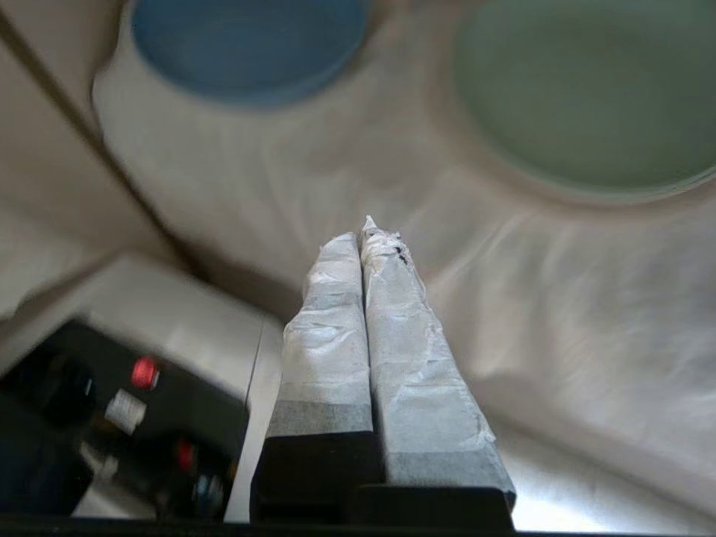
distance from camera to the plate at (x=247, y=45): 40.1 cm
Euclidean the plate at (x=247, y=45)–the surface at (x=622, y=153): 29.9 cm
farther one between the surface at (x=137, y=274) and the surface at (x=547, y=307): The surface at (x=137, y=274)
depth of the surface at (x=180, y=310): 56.9 cm
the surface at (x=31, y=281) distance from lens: 88.2 cm
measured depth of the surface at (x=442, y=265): 35.8 cm
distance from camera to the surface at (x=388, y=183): 35.0 cm
